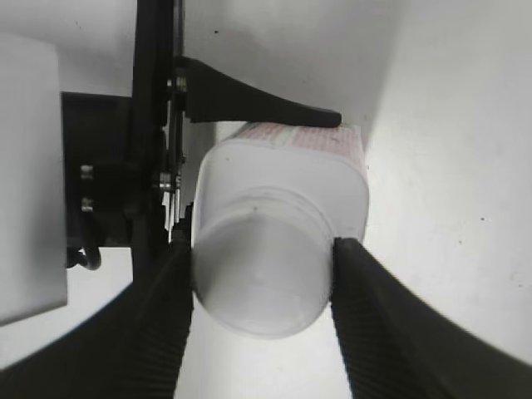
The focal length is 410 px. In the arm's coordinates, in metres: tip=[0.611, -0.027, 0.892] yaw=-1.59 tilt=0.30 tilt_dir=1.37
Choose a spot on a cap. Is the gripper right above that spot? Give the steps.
Cap: at (262, 278)
Where the gripper would land: (264, 269)
Error right in the image ≈ 0.004 m
Error up in the image ≈ 0.007 m (measured in the arm's xy plane; from this camera angle, the point appears below the landing spot)
Image right, in the arm's axes = (cos(yaw), sin(yaw)) = (cos(-1.59), sin(-1.59)) = (-0.019, -1.000)
Image up, in the arm's axes = (-sin(yaw), cos(yaw)) = (1.000, -0.019)
Move = error right × image right + error up × image up = 0.004 × (-0.019, -1.000) + 0.007 × (1.000, -0.019) = (0.007, -0.004) m
Goal = tip + move = (0.611, -0.027) + (0.007, -0.004) = (0.618, -0.031) m
Distance to move = √(0.007² + (-0.004)²) = 0.008 m
Lined up (within 0.02 m)? 0.008 < 0.02, so yes
